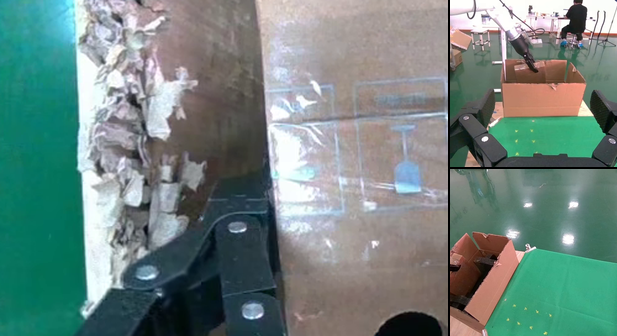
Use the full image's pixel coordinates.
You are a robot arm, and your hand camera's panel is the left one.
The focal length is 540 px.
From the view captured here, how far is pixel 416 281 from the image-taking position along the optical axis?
13.1 cm

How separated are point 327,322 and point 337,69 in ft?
0.212

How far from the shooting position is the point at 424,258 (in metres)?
0.131

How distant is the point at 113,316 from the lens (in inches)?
4.06

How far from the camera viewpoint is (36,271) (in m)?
0.512

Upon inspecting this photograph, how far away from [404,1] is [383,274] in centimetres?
7.0

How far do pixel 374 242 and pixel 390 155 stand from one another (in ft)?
0.075

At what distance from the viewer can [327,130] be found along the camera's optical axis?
135 mm

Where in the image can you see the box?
(375,91)

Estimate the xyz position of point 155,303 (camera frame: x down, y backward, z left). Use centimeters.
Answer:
(2.5, -10.7, 1.2)

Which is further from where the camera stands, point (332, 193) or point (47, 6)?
point (47, 6)

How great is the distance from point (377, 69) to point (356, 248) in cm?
4.6

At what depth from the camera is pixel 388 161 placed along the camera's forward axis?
0.432 ft

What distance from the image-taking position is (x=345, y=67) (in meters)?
0.133

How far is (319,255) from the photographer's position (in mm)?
136

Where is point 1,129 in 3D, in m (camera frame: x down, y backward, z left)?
(-0.035, -0.517, 0.191)
